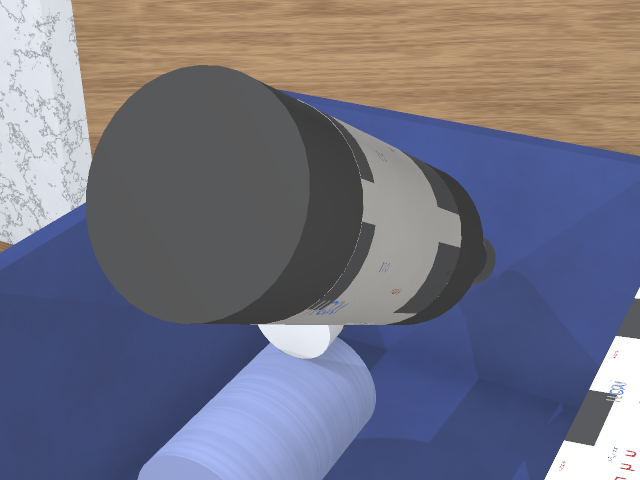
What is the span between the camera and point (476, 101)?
3.232 metres

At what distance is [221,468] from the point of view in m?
0.410

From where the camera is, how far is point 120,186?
0.294m

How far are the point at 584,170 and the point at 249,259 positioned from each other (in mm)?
309

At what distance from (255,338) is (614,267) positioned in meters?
0.237

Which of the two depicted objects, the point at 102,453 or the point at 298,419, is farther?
the point at 102,453

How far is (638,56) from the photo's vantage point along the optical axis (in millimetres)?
3173

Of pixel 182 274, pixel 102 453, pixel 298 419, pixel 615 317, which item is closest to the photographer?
pixel 182 274

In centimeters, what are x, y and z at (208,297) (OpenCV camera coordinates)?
(-3.2, 1.6, 27.8)

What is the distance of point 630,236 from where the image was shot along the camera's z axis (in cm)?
53.5

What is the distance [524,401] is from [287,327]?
0.208 meters

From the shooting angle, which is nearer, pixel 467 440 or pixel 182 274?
pixel 182 274

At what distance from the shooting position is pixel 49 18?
7.704 feet

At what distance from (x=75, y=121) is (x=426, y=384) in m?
2.058

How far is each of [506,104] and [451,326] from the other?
8.930 feet

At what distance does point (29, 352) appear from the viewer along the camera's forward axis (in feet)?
1.482

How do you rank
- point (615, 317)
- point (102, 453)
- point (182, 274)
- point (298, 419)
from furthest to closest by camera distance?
point (615, 317)
point (102, 453)
point (298, 419)
point (182, 274)

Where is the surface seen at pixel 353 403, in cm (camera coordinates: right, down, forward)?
(1.6, 8.0, 47.8)

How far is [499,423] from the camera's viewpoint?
588mm

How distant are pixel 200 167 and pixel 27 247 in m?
0.187

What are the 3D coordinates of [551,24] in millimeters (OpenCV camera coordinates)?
(742, -690, 3114)

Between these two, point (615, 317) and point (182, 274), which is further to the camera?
point (615, 317)

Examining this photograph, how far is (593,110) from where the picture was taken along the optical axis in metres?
3.259
